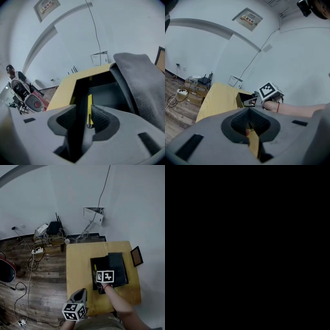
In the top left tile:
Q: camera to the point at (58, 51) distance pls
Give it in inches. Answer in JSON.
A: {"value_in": 33.5}
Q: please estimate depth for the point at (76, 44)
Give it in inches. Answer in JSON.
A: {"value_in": 26.2}
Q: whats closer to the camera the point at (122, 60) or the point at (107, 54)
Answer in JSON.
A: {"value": "point at (122, 60)"}
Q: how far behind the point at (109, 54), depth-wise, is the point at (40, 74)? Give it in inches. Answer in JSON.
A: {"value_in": 30.2}
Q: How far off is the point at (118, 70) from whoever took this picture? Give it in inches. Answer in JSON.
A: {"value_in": 3.9}
